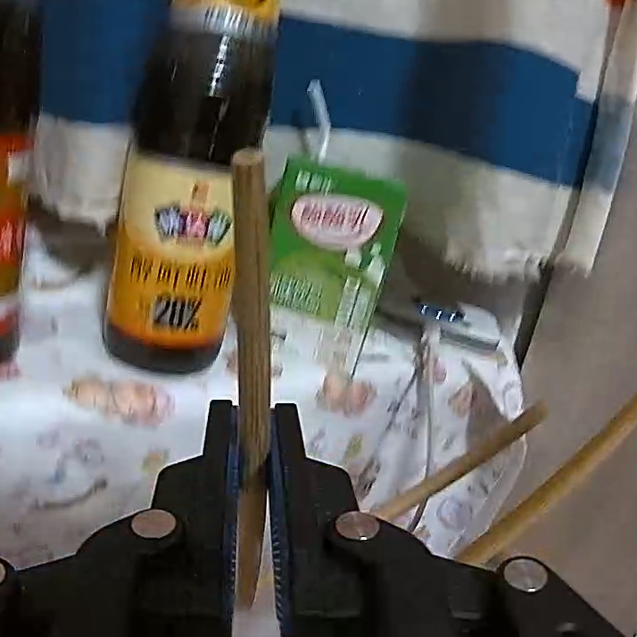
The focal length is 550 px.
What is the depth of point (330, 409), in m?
0.29
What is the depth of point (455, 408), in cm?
35.3
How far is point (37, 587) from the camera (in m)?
0.06
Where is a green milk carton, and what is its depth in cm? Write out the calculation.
Pixel: (335, 218)
Edge pixels: (303, 335), (349, 170)
Size in pixels = sqrt((349 - 303)**2 + (335 - 170)**2) = 171 px
Physical size ~ 9.0 cm
Depth = focal length * physical size / size in pixels = 550 * 9.0 / 171 = 28.9 cm
